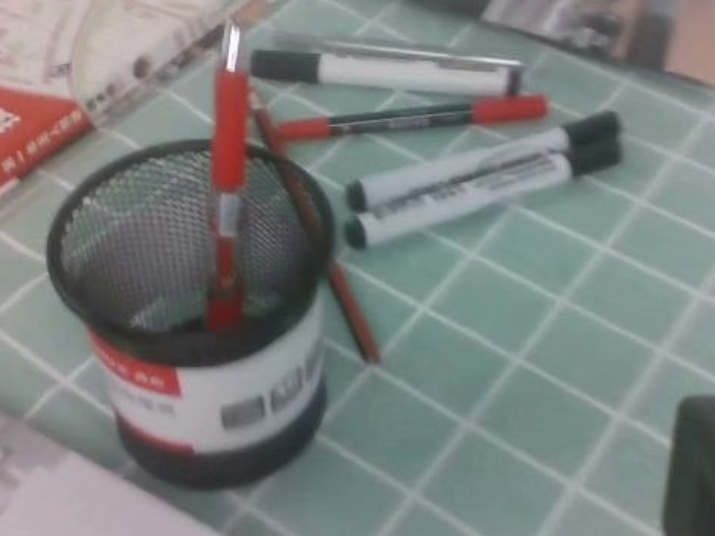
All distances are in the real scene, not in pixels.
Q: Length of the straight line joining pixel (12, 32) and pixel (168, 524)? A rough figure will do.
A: 0.29 m
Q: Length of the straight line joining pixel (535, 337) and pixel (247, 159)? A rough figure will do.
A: 0.16 m
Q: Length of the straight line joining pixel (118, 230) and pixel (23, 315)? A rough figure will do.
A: 0.12 m
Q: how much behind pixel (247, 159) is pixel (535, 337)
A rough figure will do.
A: 0.09 m
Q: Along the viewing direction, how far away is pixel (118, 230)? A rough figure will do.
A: 0.32 m
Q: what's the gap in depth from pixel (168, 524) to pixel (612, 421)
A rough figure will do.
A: 0.06 m
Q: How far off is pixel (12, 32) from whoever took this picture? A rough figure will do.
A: 0.49 m
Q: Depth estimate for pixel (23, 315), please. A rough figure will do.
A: 0.41 m
